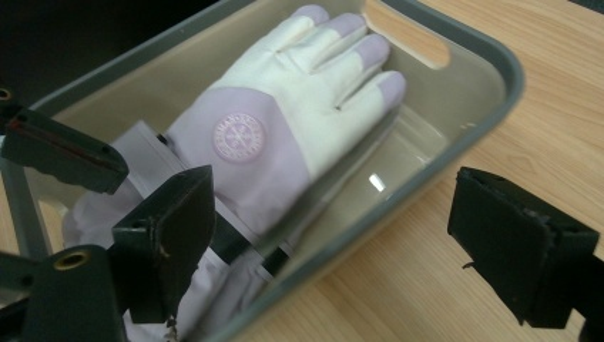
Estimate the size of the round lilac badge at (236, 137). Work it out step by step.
Actual span ≈ 2.8 cm
Edges: (214, 137), (264, 137)
Span in the image = 264 - 214 = 50 px
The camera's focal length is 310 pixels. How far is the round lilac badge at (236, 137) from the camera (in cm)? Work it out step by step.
Depth = focal length * actual span / span in the image = 310 * 2.8 / 50 = 17.4 cm
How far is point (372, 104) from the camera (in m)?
0.193
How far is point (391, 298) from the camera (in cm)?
19.9
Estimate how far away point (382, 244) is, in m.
0.215
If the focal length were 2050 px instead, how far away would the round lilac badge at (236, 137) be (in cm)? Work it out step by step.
Depth = focal length * actual span / span in the image = 2050 * 2.8 / 50 = 114.8 cm
